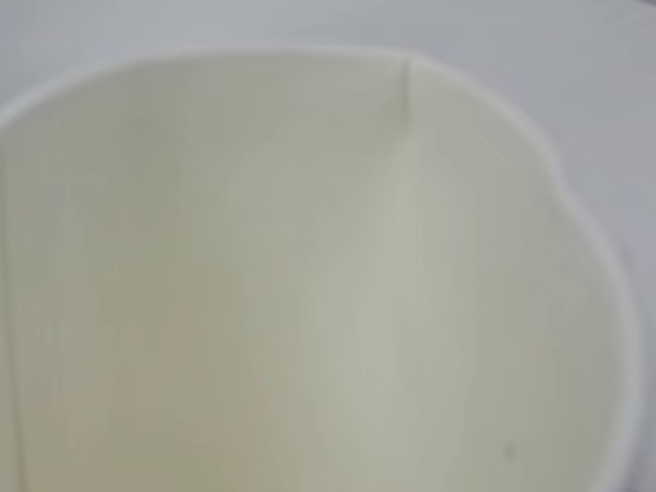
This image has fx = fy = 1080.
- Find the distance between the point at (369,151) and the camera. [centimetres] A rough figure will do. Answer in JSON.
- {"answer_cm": 12}
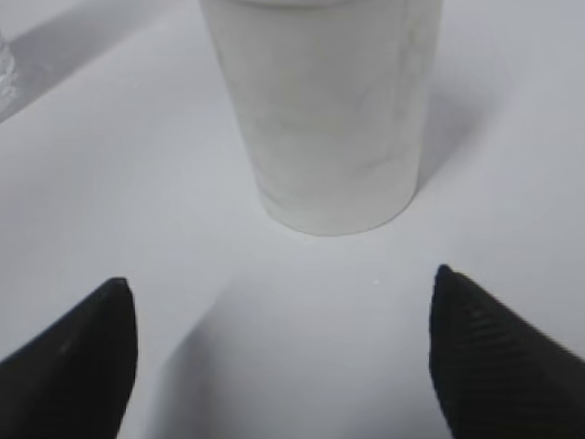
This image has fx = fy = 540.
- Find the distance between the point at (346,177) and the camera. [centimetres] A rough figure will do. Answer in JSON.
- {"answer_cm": 15}
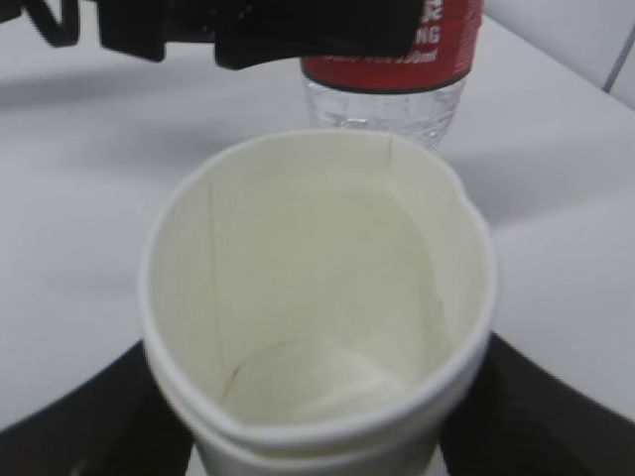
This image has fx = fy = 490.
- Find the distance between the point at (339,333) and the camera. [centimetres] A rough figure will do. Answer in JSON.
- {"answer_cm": 15}
